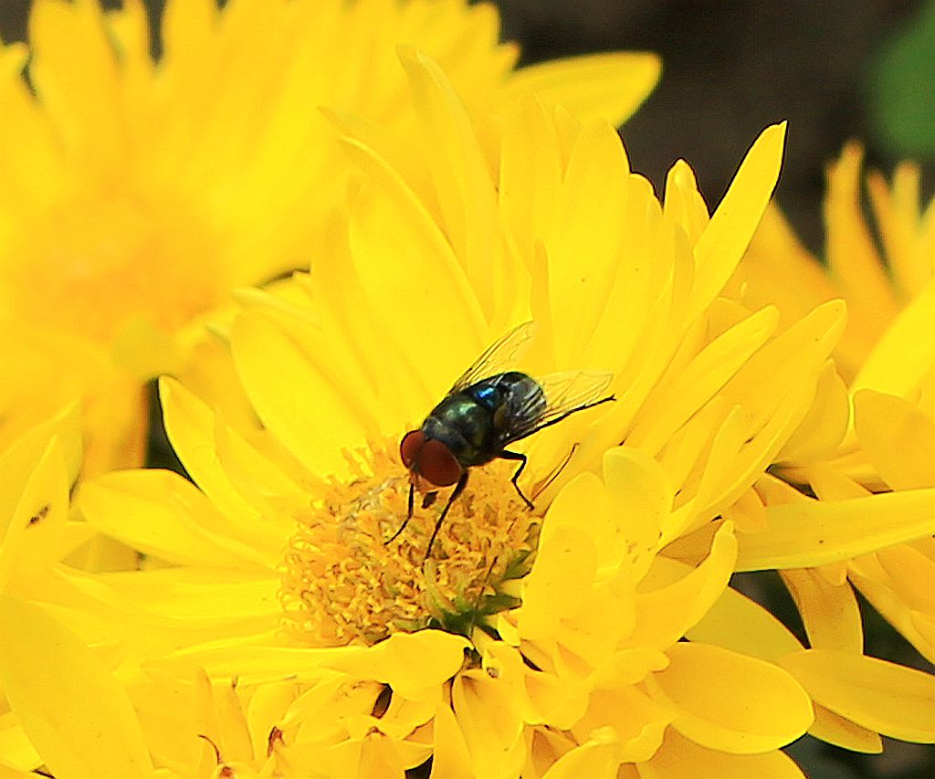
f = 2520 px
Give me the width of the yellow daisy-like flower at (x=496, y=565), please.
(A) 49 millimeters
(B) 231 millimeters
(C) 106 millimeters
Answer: (A) 49 millimeters
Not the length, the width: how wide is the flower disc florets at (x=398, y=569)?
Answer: 15 millimeters
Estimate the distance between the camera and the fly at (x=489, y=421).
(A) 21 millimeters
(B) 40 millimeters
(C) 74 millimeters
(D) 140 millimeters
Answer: (D) 140 millimeters
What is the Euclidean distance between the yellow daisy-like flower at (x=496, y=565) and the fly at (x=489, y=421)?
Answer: 8 millimeters
